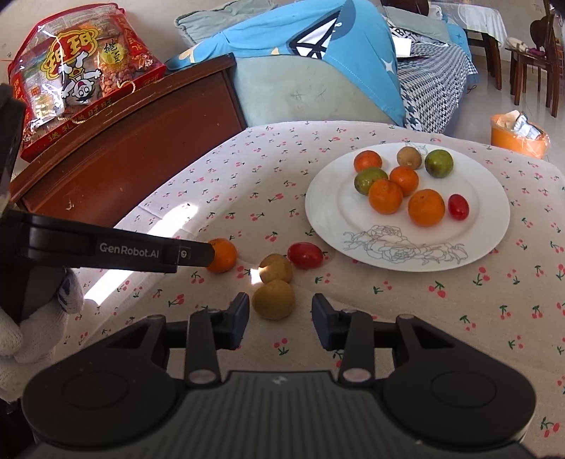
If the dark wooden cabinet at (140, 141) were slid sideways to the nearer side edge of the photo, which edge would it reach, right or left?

Left.

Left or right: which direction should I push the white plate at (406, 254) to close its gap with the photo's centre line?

Left.

